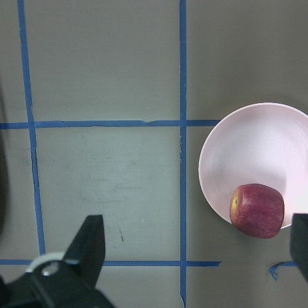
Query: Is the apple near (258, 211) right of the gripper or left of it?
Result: right
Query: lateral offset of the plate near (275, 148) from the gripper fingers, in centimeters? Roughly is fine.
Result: right by 14 cm
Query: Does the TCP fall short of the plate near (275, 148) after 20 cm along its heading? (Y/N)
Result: Y
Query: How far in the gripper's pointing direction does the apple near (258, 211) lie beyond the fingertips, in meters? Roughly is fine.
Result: approx. 0.25 m
